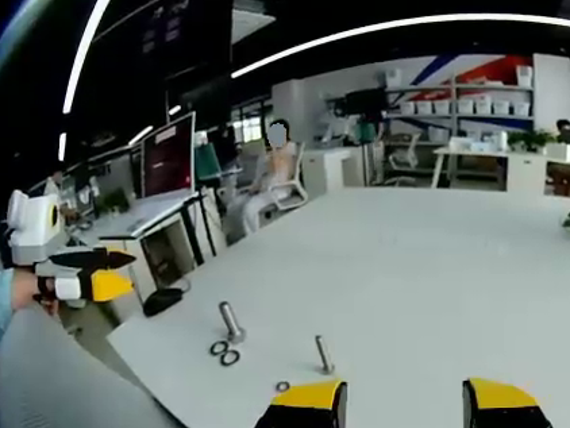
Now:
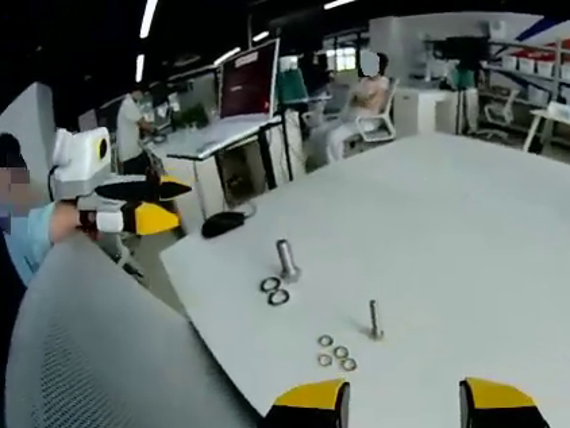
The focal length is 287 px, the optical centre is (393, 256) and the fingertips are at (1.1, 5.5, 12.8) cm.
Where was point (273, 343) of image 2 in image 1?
[234, 399]
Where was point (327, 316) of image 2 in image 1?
[278, 365]
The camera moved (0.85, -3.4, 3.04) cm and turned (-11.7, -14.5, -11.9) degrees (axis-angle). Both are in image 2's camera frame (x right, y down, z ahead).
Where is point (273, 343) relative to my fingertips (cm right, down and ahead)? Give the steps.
Same point in image 1: (234, 399)
Lens distortion: too large to triangulate
Depth ≈ 33.3 cm
Right of the camera ≈ -15.4 cm
Down from the camera ≈ 11.2 cm
Offset = (right, down, depth) − fingertips = (-15.4, 11.2, 33.3) − (1.1, 5.5, 12.8) = (-16.5, 5.7, 20.5) cm
Would the fingertips close on that exact spot? no
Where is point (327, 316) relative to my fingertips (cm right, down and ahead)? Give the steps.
Same point in image 1: (278, 365)
Lens distortion: too large to triangulate
Depth ≈ 37.2 cm
Right of the camera ≈ -8.9 cm
Down from the camera ≈ 8.0 cm
Offset = (right, down, depth) − fingertips = (-8.9, 8.0, 37.2) − (1.1, 5.5, 12.8) = (-10.0, 2.5, 24.4) cm
Would the fingertips close on that exact spot? no
